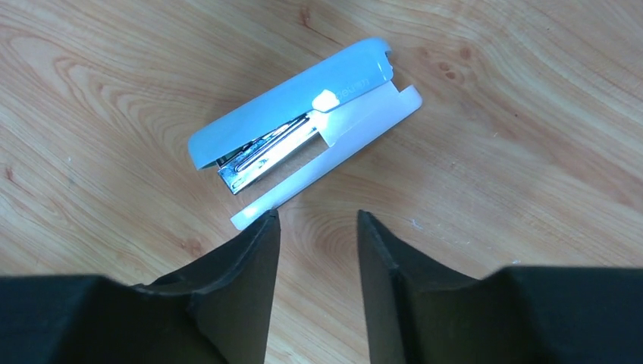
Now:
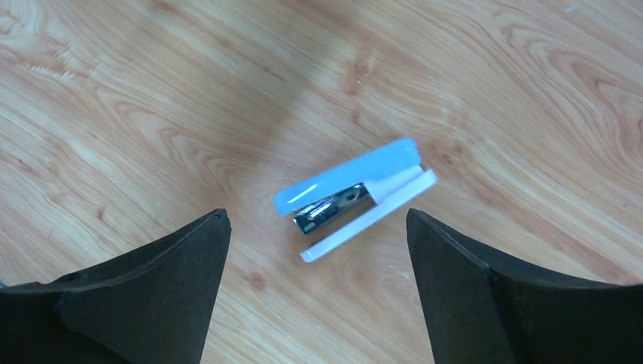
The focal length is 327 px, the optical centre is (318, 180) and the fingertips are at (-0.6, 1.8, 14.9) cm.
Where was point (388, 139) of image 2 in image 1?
[349, 44]
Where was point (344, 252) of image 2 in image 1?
[299, 213]
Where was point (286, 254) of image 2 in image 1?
[225, 216]
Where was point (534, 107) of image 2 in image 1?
out of view
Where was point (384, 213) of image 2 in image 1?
[342, 158]
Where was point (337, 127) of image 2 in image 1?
[278, 35]
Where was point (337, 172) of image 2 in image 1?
[269, 100]
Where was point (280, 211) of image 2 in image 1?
[198, 162]
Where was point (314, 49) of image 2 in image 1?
out of view
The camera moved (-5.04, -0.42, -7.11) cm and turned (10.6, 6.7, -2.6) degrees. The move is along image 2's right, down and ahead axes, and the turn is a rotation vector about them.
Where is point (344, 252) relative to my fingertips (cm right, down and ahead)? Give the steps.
Match in image 1: (299, 213)
Lens distortion: small
With the camera's turn undone = (299, 213) rotated by (-10.6, -6.7, 2.6) degrees = (256, 275)
Shift in x = 256 - 344 = -88 px
Pixels from centre = 256 - 318 = -62 px
Depth = (focal length * move right - pixels from centre * move ahead) / shift = (327 * (-5.04) - (-62) * (-7.11)) / (-88) = (-1648.08 - 440.82) / (-88) = -2088.9 / (-88) = 23.7 cm
Right of the camera = (x - centre x) * depth / focal length = (344 - 318) * 23.7 / 327 = 1.9 cm
Down from the camera = (y - centre y) * depth / focal length = (252 - 180) * 23.7 / 327 = 5.2 cm
Offset = (right, down, depth) - fingertips = (1.9, 5.2, 23.7) - (-0.6, 1.8, 14.9) = (2.5, 3.4, 8.8) cm
If I closed now, would that point be between the fingertips? no
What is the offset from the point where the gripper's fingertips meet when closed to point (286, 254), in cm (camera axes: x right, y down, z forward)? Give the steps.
Match in image 1: (225, 216)
Lens distortion: small
With the camera's turn undone = (225, 216) rotated by (-10.6, -6.7, 2.6) degrees = (174, 277)
Shift in x = 174 - 286 = -112 px
Pixels from centre = 174 - 318 = -144 px
Depth = (focal length * move right - pixels from centre * move ahead) / shift = (327 * (-5.04) - (-144) * (-7.11)) / (-112) = (-1648.08 - 1023.84) / (-112) = -2671.92 / (-112) = 23.9 cm
Right of the camera = (x - centre x) * depth / focal length = (286 - 318) * 23.9 / 327 = -2.3 cm
Down from the camera = (y - centre y) * depth / focal length = (254 - 180) * 23.9 / 327 = 5.4 cm
Offset = (right, down, depth) - fingertips = (-2.3, 5.4, 23.9) - (-0.6, 1.8, 14.9) = (-1.7, 3.6, 9.0) cm
If I closed now, would that point be between the fingertips? no
